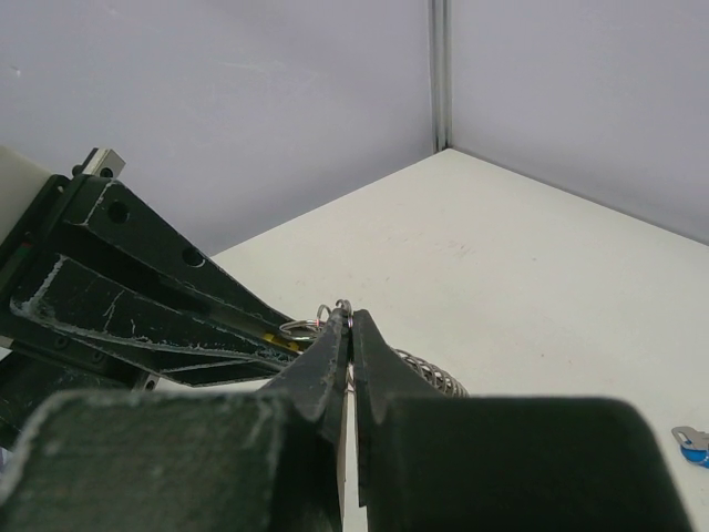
farther from camera: pixel (396, 124) or pixel (174, 198)? pixel (396, 124)
Please tell me the depth of pixel (423, 106) as seen from the camera. (Unit: cm) No need to be exact. approximately 88 centimetres
Kindly provide the distance between pixel (641, 371) and pixel (396, 124). (Unit: cm) No need to be exact. approximately 62 centimetres
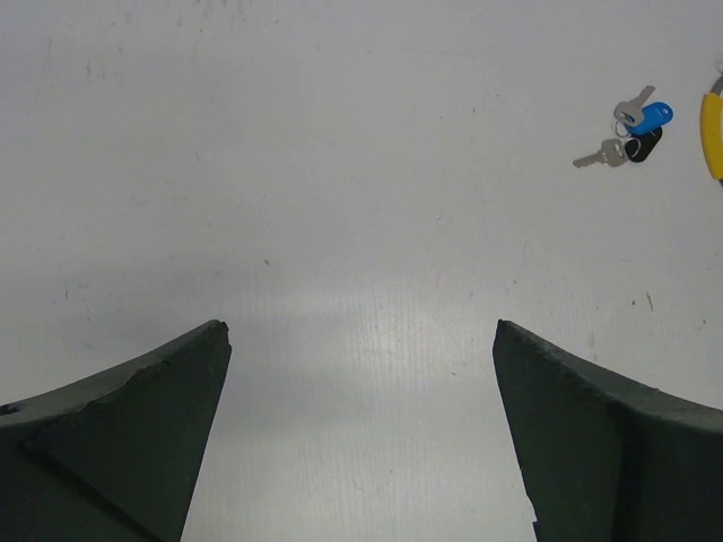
farther from camera: pixel (194, 444) or pixel (99, 84)? pixel (99, 84)
Please tell me the depth of pixel (259, 344) as seen from the camera. (Unit: cm) No need to be exact. approximately 31 centimetres
Kindly provide the distance between pixel (259, 344) and pixel (125, 477). (Unit: cm) No need to be exact. approximately 23 centimetres
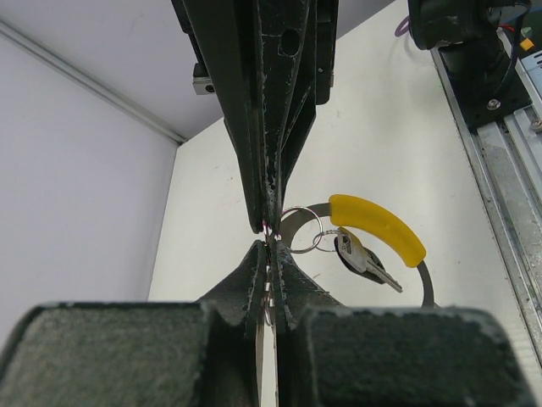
farther from camera: pixel (169, 335) or pixel (292, 143)? pixel (292, 143)
Please tell me the depth of pixel (482, 131) as seen from the camera. (Unit: cm) No need to be exact. approximately 42 centimetres
Kindly provide the distance between pixel (169, 335) and pixel (84, 123). (Unit: cm) No need to be exact. approximately 93 centimetres
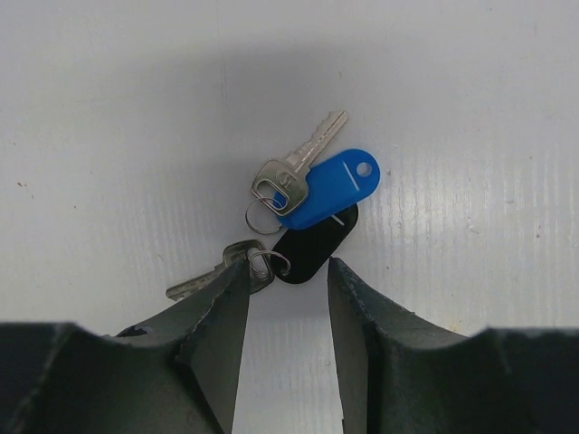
farther from camera: pixel (292, 335) or pixel (425, 373)? pixel (292, 335)
Please tell me the depth of pixel (52, 81) as seen from the camera. (Unit: cm) No need to be exact. approximately 16 centimetres
Kindly provide the distance between pixel (258, 199) and pixel (199, 418). (Unit: cm) No need to be exact. approximately 10 centimetres
